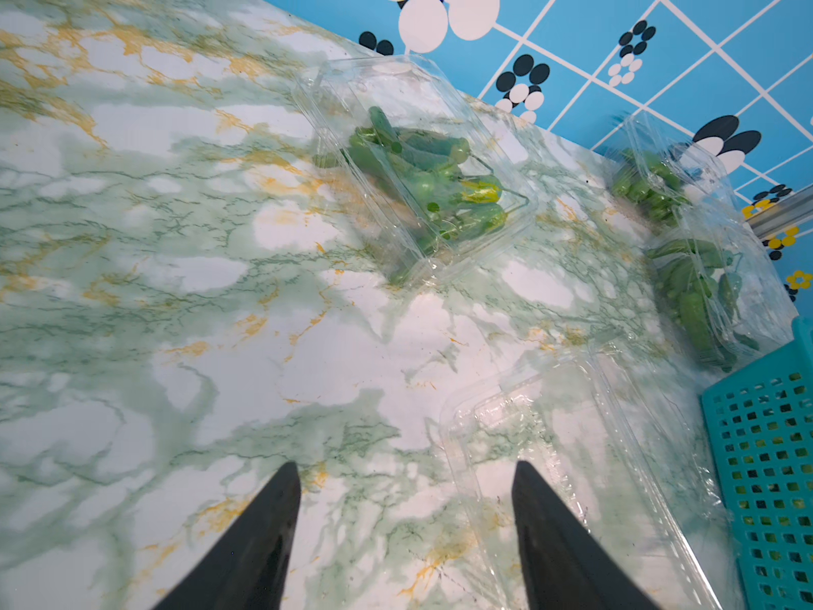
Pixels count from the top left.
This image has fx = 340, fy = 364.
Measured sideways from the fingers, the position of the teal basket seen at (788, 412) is 12 in to the right.
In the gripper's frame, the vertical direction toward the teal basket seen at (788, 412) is down.
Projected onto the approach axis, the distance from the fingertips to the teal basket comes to 6 in.
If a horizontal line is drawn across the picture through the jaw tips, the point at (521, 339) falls above it.
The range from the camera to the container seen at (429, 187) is 10 in.
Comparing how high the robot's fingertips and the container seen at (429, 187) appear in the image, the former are lower.
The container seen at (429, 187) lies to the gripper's right.
